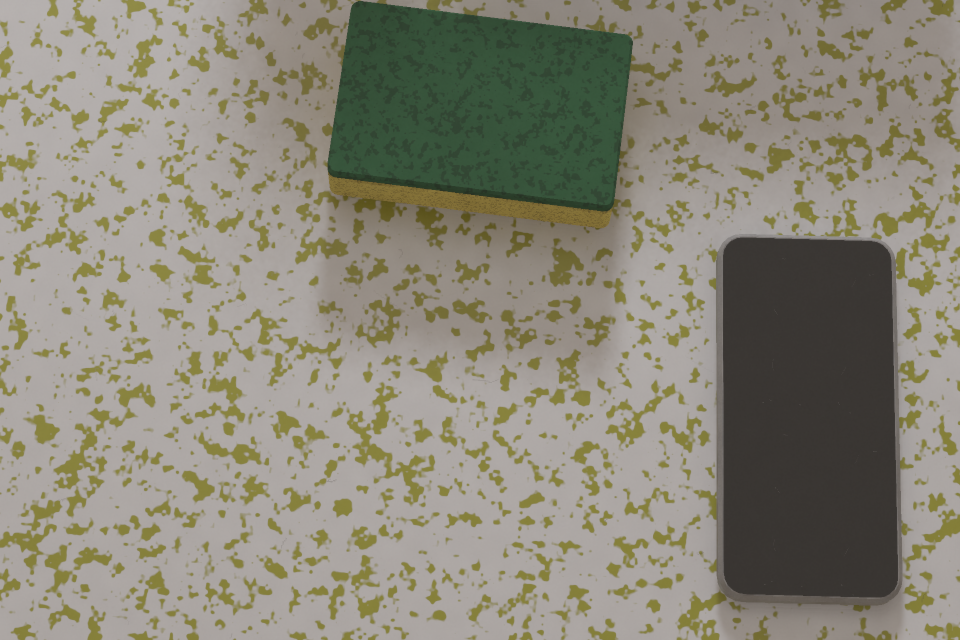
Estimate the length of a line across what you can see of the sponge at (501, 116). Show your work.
True size ≈ 11.2 cm
Edges: (338, 96), (621, 132)
Apparent size = √((621 − 338)² + (132 − 96)²) = 285 px
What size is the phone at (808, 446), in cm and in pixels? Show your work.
True size ≈ 14.7 cm
Edges: (806, 236), (810, 603)
Apparent size = √((810 − 806)² + (603 − 236)²) = 367 px
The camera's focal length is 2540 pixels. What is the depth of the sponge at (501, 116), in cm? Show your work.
Depth = focal length × true size ÷ apparent size = 2540 × 11.2 ÷ 285 = 99.8 cm
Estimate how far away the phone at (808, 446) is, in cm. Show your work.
Depth = focal length × true size ÷ apparent size = 2540 × 14.7 ÷ 367 = 101.7 cm
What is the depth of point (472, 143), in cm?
99.6
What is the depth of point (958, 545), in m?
0.986
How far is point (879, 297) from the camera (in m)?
1.004
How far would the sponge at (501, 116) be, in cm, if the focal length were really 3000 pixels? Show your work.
Depth = focal length × true size ÷ apparent size = 3000 × 11.2 ÷ 285 = 117.9 cm
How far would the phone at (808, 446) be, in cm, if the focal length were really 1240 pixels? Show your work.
Depth = focal length × true size ÷ apparent size = 1240 × 14.7 ÷ 367 = 49.7 cm
